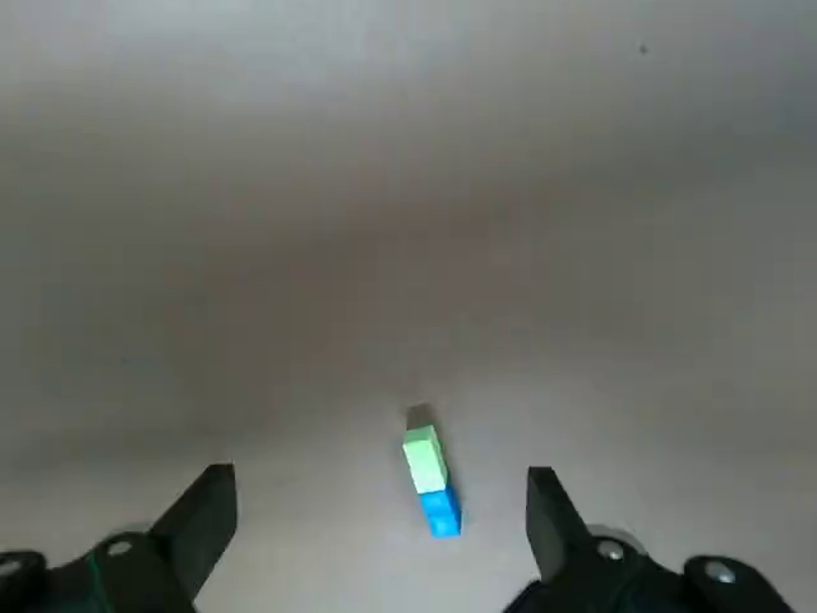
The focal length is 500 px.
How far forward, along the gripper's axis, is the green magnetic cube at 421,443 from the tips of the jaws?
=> 17.0 centimetres.
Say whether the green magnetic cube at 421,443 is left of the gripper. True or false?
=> False.
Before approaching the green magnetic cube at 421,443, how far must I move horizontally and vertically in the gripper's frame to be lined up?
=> Right 1.3 centimetres, then down 5.8 centimetres.
